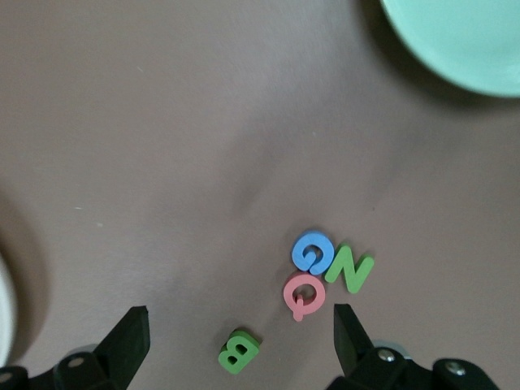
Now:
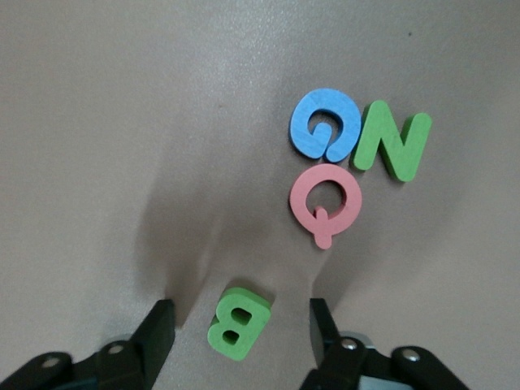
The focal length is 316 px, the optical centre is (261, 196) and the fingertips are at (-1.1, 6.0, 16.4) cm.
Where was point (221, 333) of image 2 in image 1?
[227, 357]
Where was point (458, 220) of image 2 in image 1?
[381, 319]
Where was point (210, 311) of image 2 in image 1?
[222, 341]
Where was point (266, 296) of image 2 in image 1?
[257, 339]
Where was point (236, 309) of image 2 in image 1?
[238, 345]
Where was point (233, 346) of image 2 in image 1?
[232, 365]
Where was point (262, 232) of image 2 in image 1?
[263, 304]
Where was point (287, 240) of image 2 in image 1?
[277, 312]
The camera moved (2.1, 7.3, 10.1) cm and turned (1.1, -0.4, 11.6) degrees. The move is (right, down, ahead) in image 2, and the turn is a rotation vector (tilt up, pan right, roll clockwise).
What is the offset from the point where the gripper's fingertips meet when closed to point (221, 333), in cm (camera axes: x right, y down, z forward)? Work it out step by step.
Same point in image 1: (227, 357)
Lens distortion: small
Corrected for the turn = (227, 357) rotated by (-1.1, 0.4, -11.6) degrees = (263, 368)
Parallax in x = 263 - 221 = 42 px
Pixels from centre = 263 - 261 = 2 px
Depth = (focal length · move right - pixels from centre · move ahead) / parallax = (316 · 2.1 - 2 · 10.1) / 42 = (663.6 - 20.2) / 42 = 643.4 / 42 = 15.3 cm
Right of the camera = (x - centre x) · depth / focal length = (221 - 261) · 15.3 / 316 = -1.9 cm
Down from the camera = (y - centre y) · depth / focal length = (333 - 196) · 15.3 / 316 = 6.6 cm
Offset = (right, down, depth) - fingertips = (-1.9, 6.6, 15.3) - (-1.1, 6.0, 16.4) = (-0.8, 0.6, -1.1) cm
Would closing now pinch that exact spot? yes
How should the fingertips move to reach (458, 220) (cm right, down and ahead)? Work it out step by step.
Same point in image 1: (381, 319)
Lens distortion: small
Corrected for the turn = (381, 319) rotated by (-1.1, 0.4, -11.6) degrees = (408, 299)
Parallax in y = 299 - 220 = 79 px
Pixels from centre = 299 - 196 = 103 px
Depth = (focal length · move down - pixels from centre · move ahead) / parallax = (316 · 7.3 - 103 · 10.1) / 79 = (2306.8 - 1040.3) / 79 = 1266.5 / 79 = 16.0 cm
Right of the camera ≈ 10.1 cm
Down from the camera ≈ 1.3 cm
Offset = (right, down, depth) - fingertips = (10.1, 1.3, 16.0) - (-1.1, 6.0, 16.4) = (11.2, -4.7, -0.4) cm
Would closing now pinch that exact spot? no
